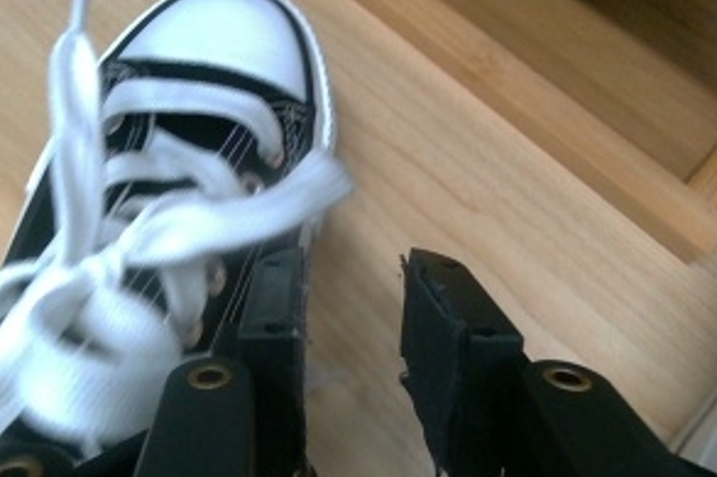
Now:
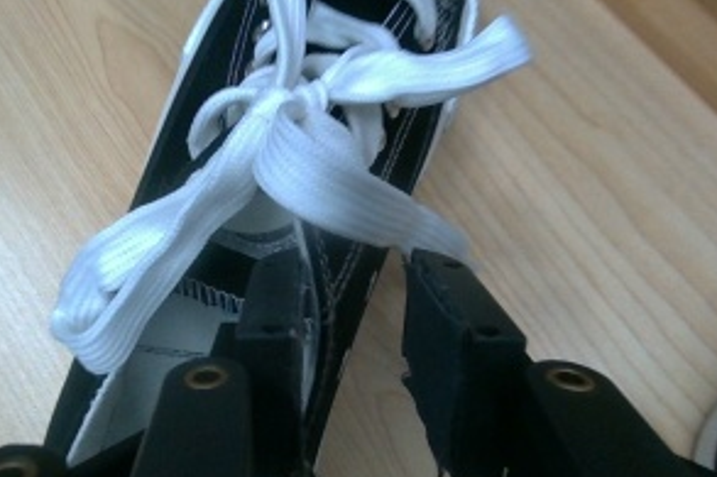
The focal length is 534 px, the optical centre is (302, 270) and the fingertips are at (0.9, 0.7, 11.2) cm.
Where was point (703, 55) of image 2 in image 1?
[565, 132]
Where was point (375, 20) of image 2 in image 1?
[212, 148]
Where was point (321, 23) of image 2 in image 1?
[157, 154]
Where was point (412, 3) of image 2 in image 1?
[249, 127]
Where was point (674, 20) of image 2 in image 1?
[533, 101]
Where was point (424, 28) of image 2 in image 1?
[267, 147]
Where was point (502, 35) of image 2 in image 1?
[317, 170]
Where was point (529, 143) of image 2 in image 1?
[411, 235]
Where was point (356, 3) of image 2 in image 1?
[195, 129]
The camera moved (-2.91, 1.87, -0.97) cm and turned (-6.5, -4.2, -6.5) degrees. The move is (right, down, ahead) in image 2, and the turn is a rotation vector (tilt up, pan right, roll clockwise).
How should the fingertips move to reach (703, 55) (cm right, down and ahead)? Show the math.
Same point in image 1: (565, 132)
Lens distortion: small
With the camera's turn undone = (565, 132) rotated by (6.5, 4.2, 6.5) degrees = (645, 94)
Parallax in x = 645 - 703 = -58 px
Pixels from centre = 645 - 302 = 343 px
Depth = (focal length × move right - pixels from centre × move ahead) / parallax = (534 × (-2.91) - 343 × (-0.97)) / (-58) = (-1553.94 - (-332.71)) / (-58) = -1221.23 / (-58) = 21.1 cm
Right of the camera ≈ 16.1 cm
Down from the camera ≈ -8.6 cm
From the fingertips = (right, down, depth) - fingertips = (16.1, -8.6, 21.1) - (0.9, 0.7, 11.2) = (15.2, -9.3, 9.9) cm
Between the fingers? no
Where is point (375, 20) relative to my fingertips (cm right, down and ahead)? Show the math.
Same point in image 1: (212, 148)
Lens distortion: small
With the camera's turn undone = (212, 148) rotated by (6.5, 4.2, 6.5) degrees = (268, 76)
Parallax in x = 268 - 375 = -107 px
Pixels from centre = 268 - 302 = -34 px
Depth = (focal length × move right - pixels from centre × move ahead) / parallax = (534 × (-2.91) - (-34) × (-0.97)) / (-107) = (-1553.94 - 32.98) / (-107) = -1586.92 / (-107) = 14.8 cm
Right of the camera = (x - centre x) × depth / focal length = (375 - 302) × 14.8 / 534 = 2.0 cm
Down from the camera = (y - centre y) × depth / focal length = (20 - 270) × 14.8 / 534 = -6.9 cm
From the fingertips = (right, down, depth) - fingertips = (2.0, -6.9, 14.8) - (0.9, 0.7, 11.2) = (1.1, -7.6, 3.6) cm
Between the fingers? no
